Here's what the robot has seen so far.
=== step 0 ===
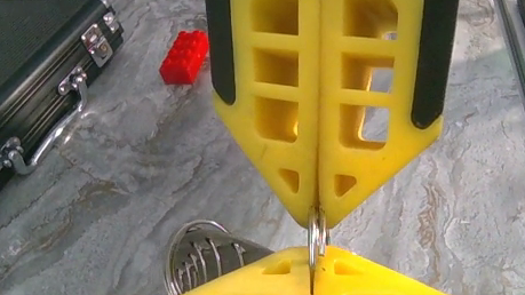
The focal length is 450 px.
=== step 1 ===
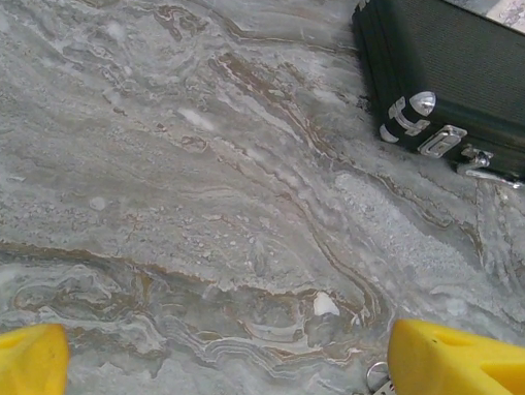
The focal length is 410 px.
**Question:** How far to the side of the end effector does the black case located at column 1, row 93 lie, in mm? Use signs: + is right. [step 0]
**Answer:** -264

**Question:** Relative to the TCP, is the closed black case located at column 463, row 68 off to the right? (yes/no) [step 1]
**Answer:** yes

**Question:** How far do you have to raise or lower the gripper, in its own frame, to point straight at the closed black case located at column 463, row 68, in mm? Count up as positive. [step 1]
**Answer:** 10

